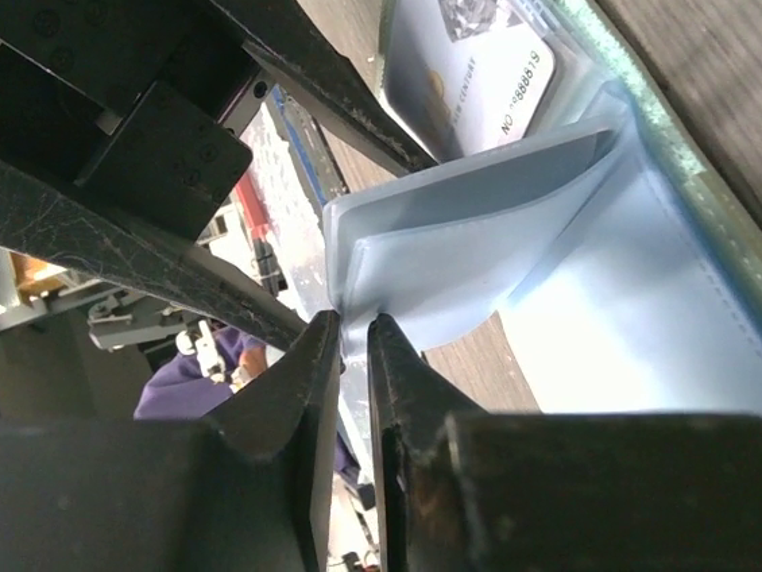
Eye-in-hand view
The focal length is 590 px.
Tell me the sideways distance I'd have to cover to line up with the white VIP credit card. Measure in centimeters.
2.8 centimetres to the right
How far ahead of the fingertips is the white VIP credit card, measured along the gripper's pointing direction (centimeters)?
About 3.9 centimetres
